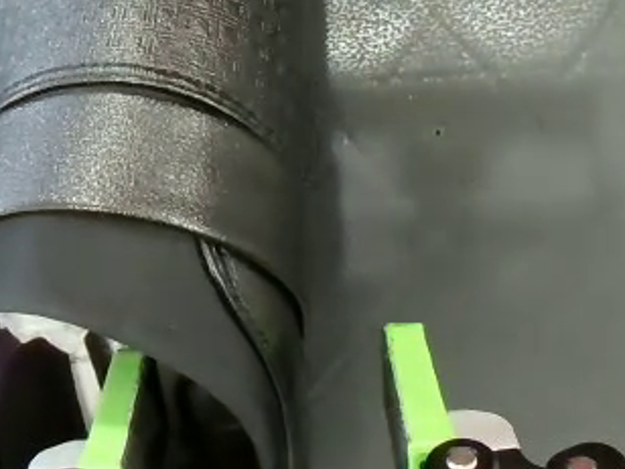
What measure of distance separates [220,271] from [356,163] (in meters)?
0.087

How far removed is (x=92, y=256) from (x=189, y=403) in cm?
4.2

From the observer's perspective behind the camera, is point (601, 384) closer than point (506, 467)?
No

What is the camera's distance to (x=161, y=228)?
11.4 cm

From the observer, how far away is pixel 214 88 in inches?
4.98

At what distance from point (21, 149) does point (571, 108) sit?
137mm

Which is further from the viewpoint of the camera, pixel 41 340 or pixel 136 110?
pixel 41 340

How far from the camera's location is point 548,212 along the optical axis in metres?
0.193

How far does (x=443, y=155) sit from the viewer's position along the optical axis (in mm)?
193

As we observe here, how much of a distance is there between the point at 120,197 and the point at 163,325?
21 millimetres

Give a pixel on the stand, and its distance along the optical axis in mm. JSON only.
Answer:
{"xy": [563, 80], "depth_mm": 183}

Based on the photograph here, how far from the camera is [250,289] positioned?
0.123 metres

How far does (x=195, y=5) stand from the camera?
129 millimetres

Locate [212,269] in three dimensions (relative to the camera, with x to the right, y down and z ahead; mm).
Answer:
(-16, 6, 118)

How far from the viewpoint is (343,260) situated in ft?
0.672

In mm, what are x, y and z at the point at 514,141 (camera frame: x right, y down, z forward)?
(54, -24, 189)

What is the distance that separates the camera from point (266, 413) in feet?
0.398

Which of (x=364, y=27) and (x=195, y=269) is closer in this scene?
(x=195, y=269)
